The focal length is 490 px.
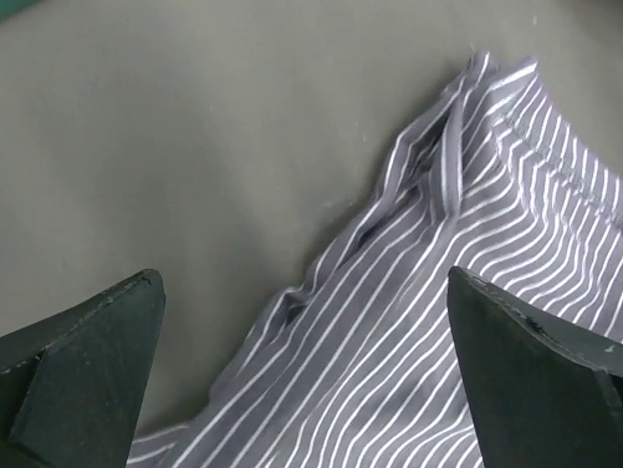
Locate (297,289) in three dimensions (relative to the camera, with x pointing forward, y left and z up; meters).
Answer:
(0.189, 0.005, -0.021)

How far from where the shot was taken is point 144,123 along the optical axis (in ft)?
0.58

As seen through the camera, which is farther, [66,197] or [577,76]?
[577,76]

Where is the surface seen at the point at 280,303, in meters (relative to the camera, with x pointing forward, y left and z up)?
(0.187, 0.012, -0.026)

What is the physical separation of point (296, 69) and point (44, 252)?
4.58 inches

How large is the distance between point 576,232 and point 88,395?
212 mm

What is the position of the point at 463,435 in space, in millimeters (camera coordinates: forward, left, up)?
(205, -63, -84)

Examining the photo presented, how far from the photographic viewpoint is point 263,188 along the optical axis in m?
0.19

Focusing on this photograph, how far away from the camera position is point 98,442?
10.4 centimetres

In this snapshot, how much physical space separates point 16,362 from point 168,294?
3.87 inches

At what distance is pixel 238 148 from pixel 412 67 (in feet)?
0.27

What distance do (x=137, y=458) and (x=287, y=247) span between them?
9.3 centimetres

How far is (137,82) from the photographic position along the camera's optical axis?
0.18 meters

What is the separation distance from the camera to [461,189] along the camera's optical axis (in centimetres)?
21.0

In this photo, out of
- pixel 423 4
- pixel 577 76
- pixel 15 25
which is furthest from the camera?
pixel 577 76

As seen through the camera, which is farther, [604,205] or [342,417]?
[604,205]

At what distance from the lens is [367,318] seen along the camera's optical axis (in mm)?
196

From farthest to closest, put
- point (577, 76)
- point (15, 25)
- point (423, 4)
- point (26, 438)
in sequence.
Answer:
point (577, 76)
point (423, 4)
point (15, 25)
point (26, 438)

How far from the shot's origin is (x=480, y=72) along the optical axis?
21.4 centimetres

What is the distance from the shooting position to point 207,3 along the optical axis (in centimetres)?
18.4

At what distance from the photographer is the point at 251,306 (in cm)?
18.4

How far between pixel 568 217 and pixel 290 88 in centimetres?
14.0

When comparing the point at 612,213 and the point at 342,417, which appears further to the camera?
the point at 612,213
